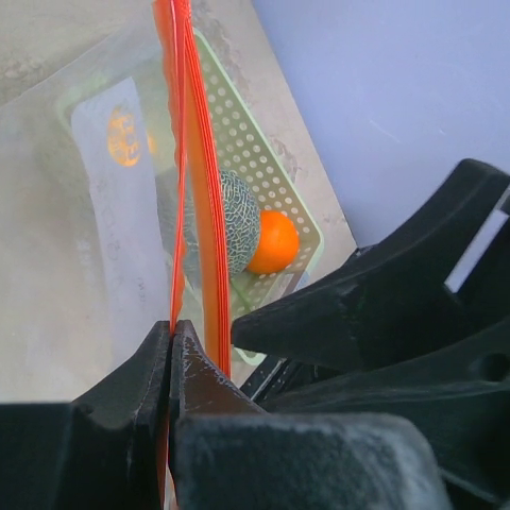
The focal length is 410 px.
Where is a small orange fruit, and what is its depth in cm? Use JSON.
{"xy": [274, 242], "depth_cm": 46.7}
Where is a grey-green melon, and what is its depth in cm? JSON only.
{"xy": [242, 221], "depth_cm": 35.6}
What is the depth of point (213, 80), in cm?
44.6
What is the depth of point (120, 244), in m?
0.39
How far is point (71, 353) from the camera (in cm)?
36.7
